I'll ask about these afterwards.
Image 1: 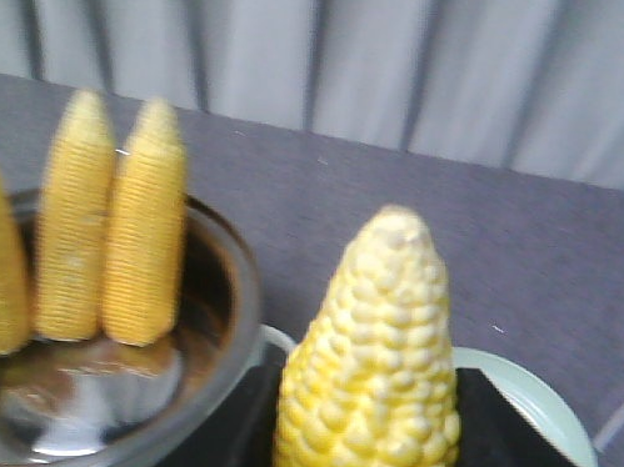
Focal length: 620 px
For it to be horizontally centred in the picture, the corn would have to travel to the right.
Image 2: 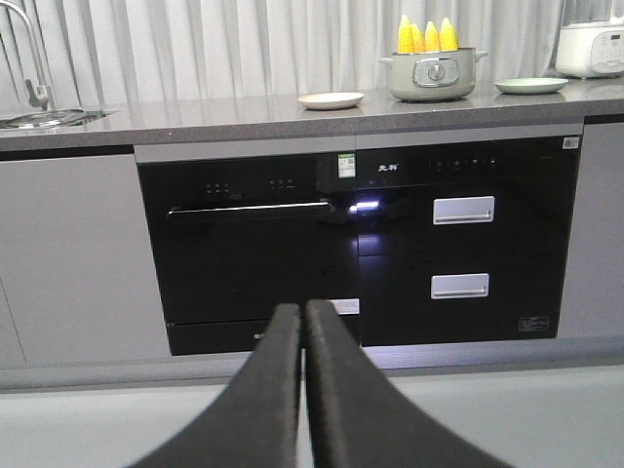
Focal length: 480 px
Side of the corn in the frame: right.
